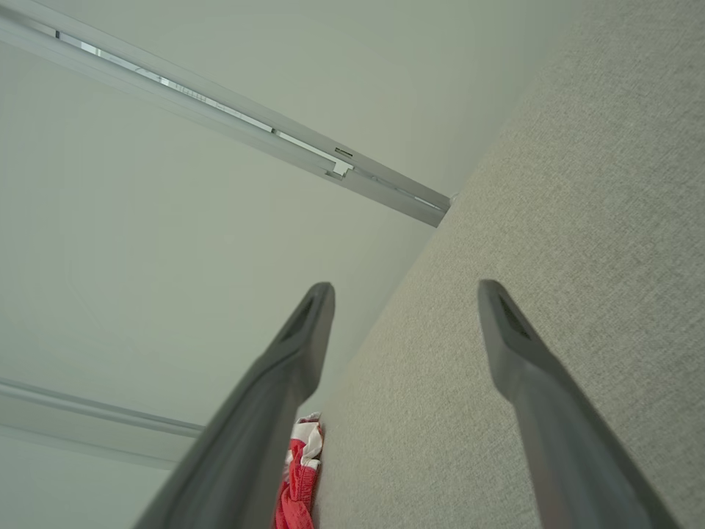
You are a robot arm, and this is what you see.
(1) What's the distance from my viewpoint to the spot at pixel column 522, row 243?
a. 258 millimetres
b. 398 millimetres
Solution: a
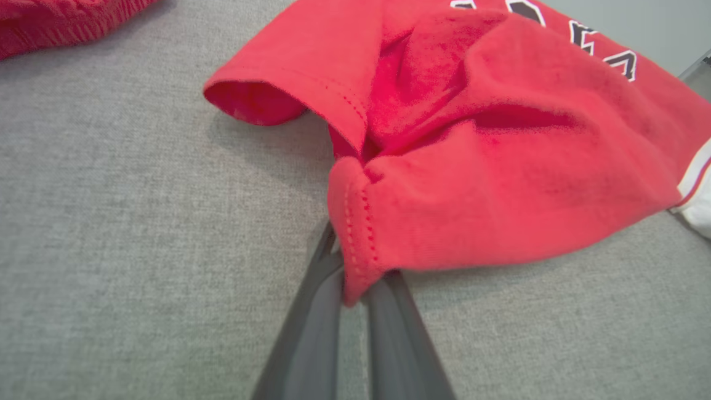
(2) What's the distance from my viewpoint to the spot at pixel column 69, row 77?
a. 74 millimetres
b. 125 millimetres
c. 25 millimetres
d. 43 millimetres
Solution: b
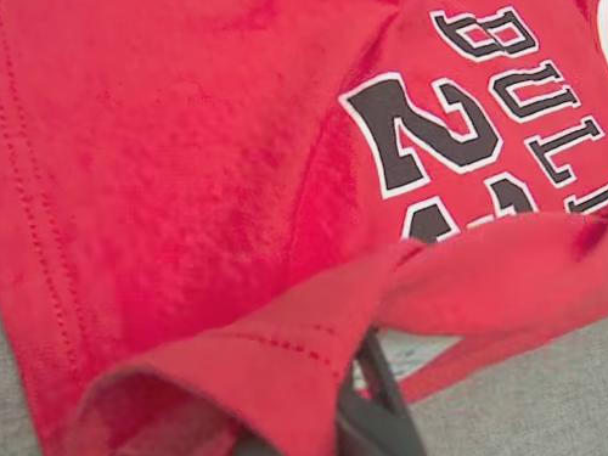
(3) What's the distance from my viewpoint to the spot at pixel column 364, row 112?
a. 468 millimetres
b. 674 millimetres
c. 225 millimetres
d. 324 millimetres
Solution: c
